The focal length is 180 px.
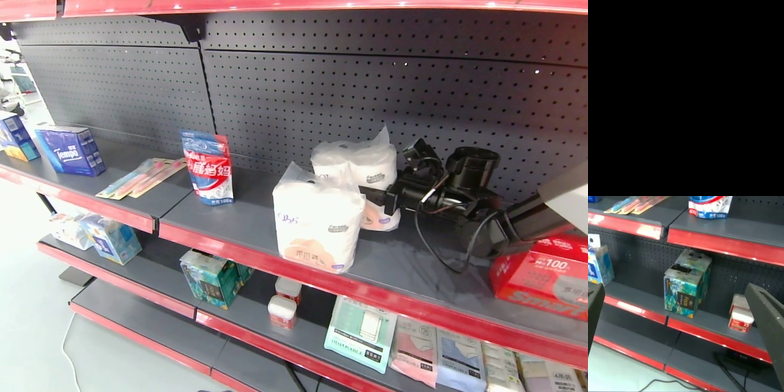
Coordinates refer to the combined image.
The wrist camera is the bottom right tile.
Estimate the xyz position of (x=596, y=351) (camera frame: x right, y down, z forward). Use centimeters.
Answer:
(-59.1, 38.4, 112.9)

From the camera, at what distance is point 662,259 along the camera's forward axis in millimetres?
957

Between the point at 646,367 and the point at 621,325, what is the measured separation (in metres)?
0.32

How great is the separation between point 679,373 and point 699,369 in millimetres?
113

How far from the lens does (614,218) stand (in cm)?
55.5

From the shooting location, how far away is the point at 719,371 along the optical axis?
101.3 centimetres

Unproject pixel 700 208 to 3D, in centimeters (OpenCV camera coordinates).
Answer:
(4.3, -25.7, 56.3)

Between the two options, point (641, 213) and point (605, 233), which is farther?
point (605, 233)

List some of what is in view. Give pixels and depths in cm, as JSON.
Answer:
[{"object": "green box", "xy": [687, 282], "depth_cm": 67.5}]

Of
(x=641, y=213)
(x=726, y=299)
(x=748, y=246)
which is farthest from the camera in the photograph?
(x=726, y=299)

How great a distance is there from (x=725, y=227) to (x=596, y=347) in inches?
42.89

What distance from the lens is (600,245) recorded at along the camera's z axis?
0.78 m

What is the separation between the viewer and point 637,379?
3.406ft

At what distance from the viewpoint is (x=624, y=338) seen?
1.10 metres

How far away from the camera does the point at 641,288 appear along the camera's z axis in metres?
0.91

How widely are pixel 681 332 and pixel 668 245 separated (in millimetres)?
556

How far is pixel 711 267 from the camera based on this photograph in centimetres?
88.5

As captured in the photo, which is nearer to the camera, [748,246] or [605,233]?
[748,246]
